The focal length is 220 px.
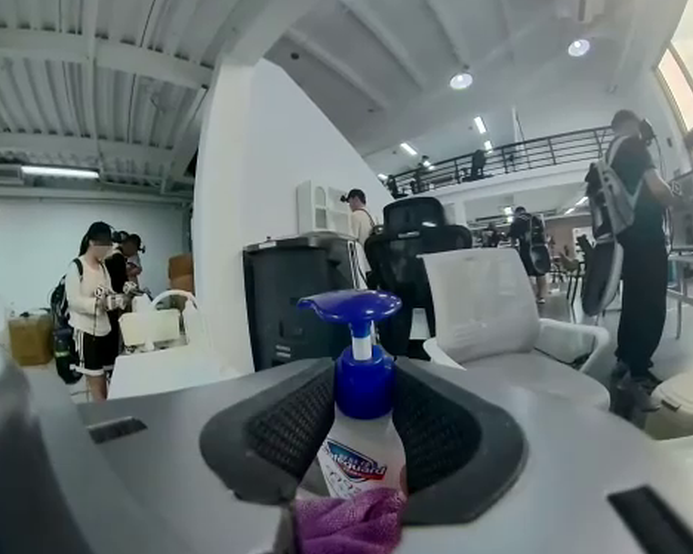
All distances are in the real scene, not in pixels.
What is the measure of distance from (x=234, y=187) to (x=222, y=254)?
0.398 m

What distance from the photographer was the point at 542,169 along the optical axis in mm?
3671

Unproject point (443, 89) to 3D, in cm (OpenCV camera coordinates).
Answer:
(255.1, -495.0, 441.8)

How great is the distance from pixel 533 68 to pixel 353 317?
7157mm

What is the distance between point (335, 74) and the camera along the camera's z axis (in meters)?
4.465

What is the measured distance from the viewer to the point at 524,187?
4.049 m

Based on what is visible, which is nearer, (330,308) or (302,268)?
(330,308)

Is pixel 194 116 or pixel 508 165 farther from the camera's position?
pixel 508 165

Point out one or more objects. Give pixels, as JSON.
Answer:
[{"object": "soap dispenser", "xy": [359, 442]}]

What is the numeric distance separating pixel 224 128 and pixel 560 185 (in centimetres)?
631.9

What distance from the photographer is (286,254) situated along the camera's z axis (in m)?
1.145

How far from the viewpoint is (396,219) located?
3.213 feet

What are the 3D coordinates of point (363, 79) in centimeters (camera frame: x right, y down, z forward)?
(37.6, -517.4, 456.0)

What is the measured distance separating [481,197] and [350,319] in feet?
19.916

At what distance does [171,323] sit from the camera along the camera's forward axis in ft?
3.776

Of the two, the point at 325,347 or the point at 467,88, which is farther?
the point at 467,88

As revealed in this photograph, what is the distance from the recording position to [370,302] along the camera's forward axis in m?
0.084

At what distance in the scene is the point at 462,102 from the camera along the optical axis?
434.1cm
